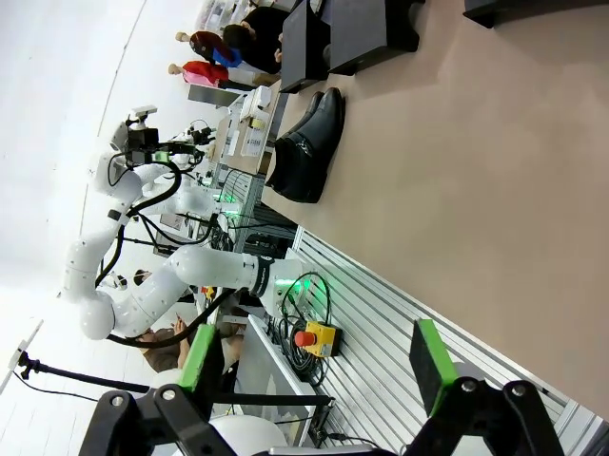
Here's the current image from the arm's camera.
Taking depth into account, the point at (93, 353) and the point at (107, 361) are 0.19 m apart.
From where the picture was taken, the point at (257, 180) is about 2.12 m away.
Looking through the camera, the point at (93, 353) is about 2.95 m away.
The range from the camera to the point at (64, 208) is 4.10 m.
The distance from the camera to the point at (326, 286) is 0.93 m.
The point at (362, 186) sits 0.61 m from the camera.
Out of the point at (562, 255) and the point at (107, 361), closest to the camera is the point at (562, 255).
